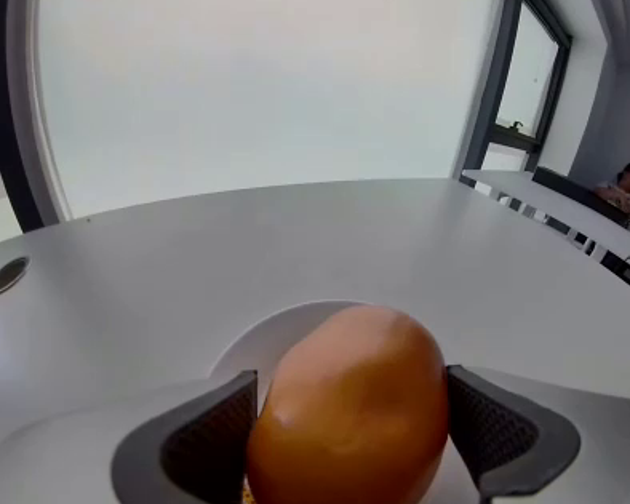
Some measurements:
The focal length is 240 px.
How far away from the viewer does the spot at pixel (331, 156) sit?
80.7 centimetres
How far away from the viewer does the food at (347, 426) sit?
6.7 centimetres
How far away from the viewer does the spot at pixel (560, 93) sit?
97.6 centimetres
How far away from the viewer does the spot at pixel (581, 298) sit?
19.4 centimetres
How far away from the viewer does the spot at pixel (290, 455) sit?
6.7 centimetres
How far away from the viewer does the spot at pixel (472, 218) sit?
34.8 centimetres
